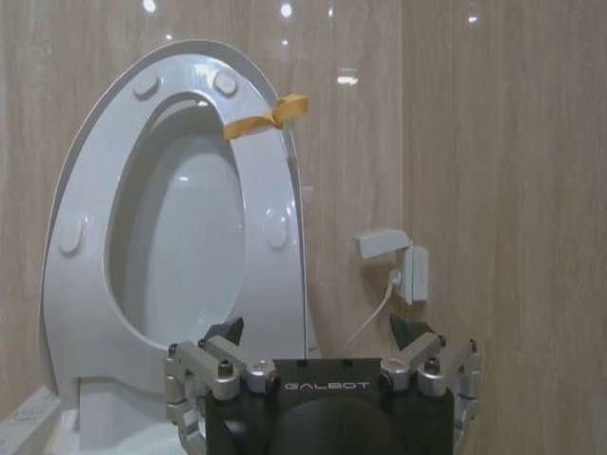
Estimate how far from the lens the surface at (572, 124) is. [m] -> 0.328m
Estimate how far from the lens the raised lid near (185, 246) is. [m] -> 0.516m
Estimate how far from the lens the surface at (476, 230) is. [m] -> 0.491m
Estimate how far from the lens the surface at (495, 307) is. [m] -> 0.437m
